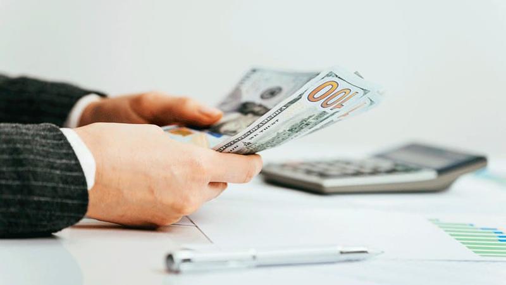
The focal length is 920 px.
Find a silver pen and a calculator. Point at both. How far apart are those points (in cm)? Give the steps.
Silver pen: at (263, 257), depth ≈ 53.8 cm
Calculator: at (379, 171), depth ≈ 80.1 cm
Difference across the image ≈ 11.2 cm
Depth difference = 80.1 - 53.8 = 26.3 cm
Straight-line distance = sqrt(difference across the image^2 + depth difference^2) = sqrt(11.2^2 + 26.3^2) = 28.6 cm
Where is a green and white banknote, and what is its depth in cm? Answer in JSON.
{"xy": [283, 108], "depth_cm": 59.5}
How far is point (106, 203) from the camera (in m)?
0.57
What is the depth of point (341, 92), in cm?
60.3
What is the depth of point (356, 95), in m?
0.61
